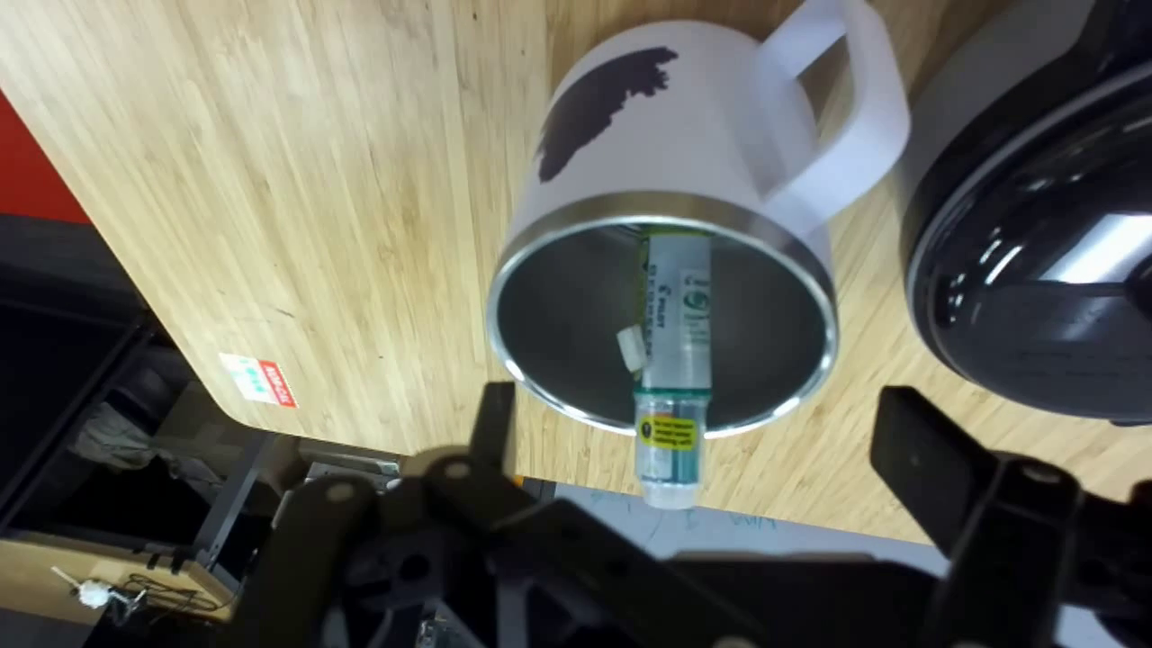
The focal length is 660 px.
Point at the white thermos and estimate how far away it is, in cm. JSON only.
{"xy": [694, 136], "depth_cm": 14.9}
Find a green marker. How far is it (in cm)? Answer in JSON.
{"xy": [675, 351], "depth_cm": 17.9}
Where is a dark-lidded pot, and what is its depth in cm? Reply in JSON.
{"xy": [1044, 261], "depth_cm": 16.6}
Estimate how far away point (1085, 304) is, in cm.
17.3
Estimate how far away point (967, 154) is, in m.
0.165
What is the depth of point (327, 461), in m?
1.971
